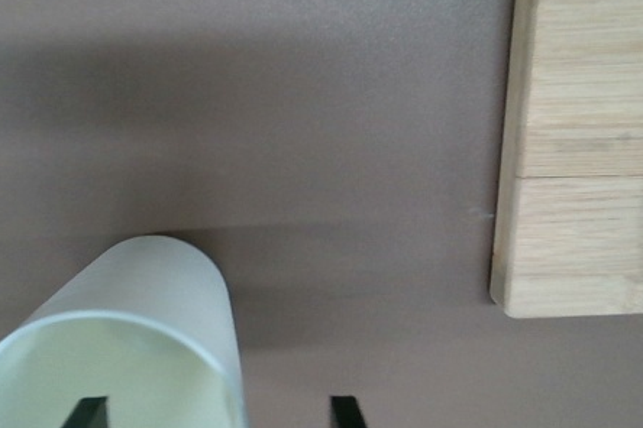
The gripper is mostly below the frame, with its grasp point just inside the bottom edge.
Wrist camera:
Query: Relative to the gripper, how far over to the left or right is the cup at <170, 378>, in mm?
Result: left: 19 millimeters
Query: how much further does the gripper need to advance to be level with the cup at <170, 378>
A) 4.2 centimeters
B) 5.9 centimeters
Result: A) 4.2 centimeters
